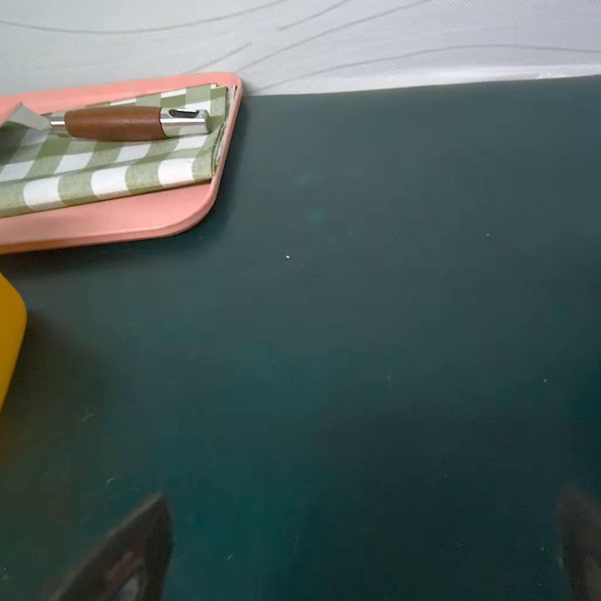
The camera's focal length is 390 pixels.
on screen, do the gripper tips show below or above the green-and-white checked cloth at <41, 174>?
In the picture, the gripper tips are below the green-and-white checked cloth at <41, 174>.
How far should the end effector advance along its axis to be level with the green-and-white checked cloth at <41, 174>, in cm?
Around 26 cm to go.
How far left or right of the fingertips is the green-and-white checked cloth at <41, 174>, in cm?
Roughly 26 cm to the left for the green-and-white checked cloth at <41, 174>.
